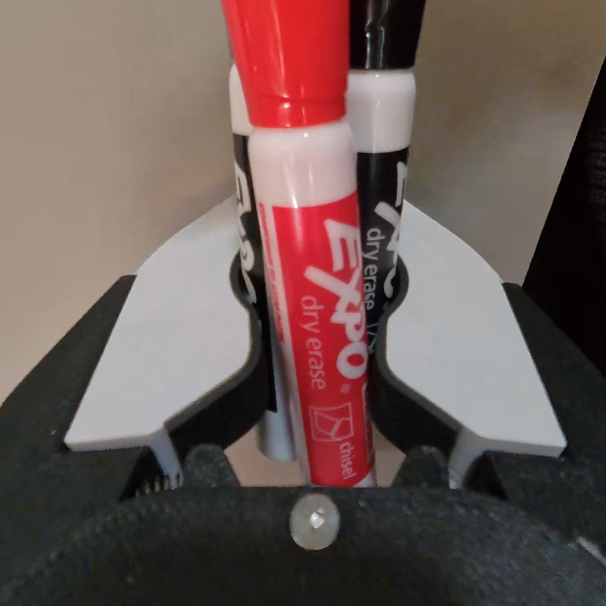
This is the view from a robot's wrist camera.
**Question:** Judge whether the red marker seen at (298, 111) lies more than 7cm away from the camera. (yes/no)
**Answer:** No.

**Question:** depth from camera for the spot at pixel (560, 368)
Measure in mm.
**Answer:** I'd estimate 74mm.

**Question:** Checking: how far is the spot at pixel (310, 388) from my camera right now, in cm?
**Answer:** Approximately 8.4cm.

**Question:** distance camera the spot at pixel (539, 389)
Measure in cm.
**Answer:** 7.2cm, roughly.

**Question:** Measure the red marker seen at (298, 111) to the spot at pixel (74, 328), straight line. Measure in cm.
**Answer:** About 6.1cm apart.

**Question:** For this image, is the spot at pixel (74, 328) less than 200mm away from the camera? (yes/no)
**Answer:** Yes.

